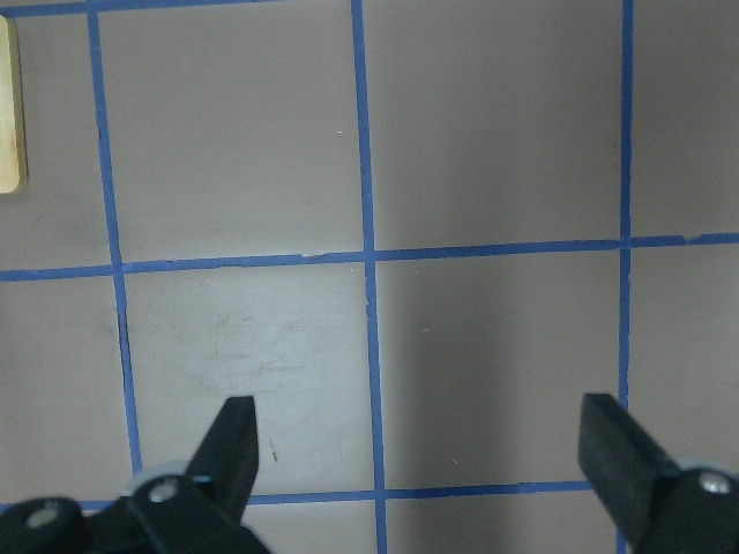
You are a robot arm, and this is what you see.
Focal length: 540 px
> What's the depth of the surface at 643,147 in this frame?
0.493 m
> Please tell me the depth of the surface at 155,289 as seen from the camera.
0.511 m
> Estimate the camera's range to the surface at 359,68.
0.487 m
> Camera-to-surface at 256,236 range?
0.505 m
